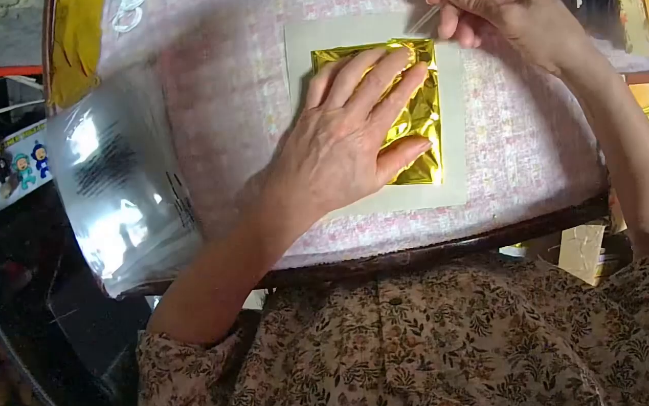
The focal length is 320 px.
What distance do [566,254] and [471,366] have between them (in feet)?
3.09

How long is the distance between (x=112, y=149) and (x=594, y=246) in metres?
1.23

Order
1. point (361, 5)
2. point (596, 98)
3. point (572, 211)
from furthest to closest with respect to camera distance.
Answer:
1. point (572, 211)
2. point (361, 5)
3. point (596, 98)

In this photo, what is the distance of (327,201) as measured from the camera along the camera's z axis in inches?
10.98

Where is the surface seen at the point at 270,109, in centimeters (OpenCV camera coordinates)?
(-5.4, -9.0, 29.4)

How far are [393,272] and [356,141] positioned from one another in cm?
14.9

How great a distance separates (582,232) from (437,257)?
2.741 ft

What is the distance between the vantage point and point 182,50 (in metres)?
0.28

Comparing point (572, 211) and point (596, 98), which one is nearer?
point (596, 98)

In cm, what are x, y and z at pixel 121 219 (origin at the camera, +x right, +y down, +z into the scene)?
(-25.1, 2.4, 33.0)

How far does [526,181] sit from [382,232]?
0.540 feet

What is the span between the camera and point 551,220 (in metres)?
0.29

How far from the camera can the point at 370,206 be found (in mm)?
311

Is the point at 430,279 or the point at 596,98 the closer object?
the point at 596,98

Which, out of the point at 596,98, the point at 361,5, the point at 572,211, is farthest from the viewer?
the point at 572,211

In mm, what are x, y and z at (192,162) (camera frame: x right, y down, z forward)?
(-142, -41, 314)

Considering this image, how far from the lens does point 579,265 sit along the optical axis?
32.05 inches

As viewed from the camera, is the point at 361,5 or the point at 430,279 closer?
the point at 361,5

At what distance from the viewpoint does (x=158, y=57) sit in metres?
0.28

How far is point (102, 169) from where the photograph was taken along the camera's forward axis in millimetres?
311

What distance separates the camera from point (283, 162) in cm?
28.7

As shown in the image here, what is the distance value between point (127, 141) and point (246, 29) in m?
0.18

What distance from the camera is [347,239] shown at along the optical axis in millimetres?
320
